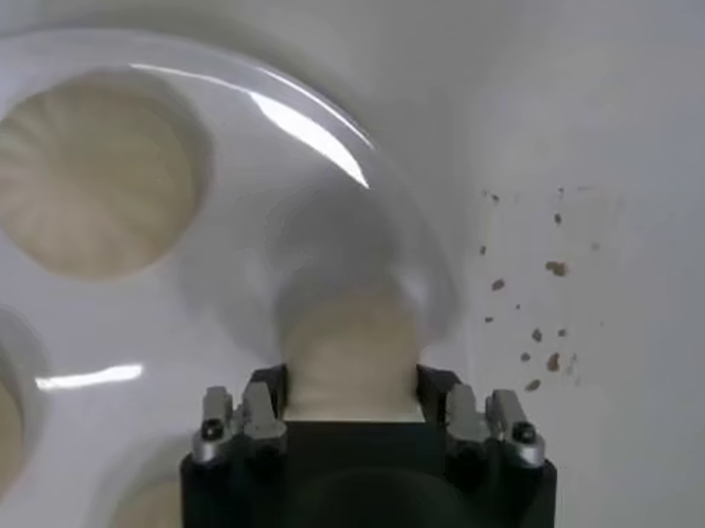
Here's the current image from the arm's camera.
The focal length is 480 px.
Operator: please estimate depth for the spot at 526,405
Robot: 0.271 m
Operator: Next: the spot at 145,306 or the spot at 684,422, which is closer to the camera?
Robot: the spot at 145,306
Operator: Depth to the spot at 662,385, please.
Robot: 0.295 m
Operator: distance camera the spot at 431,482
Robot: 0.135 m
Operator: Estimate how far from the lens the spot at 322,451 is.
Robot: 0.151 m
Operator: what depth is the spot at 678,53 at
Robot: 0.297 m
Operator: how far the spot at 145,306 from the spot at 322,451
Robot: 0.114 m
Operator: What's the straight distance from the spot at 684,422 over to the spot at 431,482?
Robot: 0.247 m
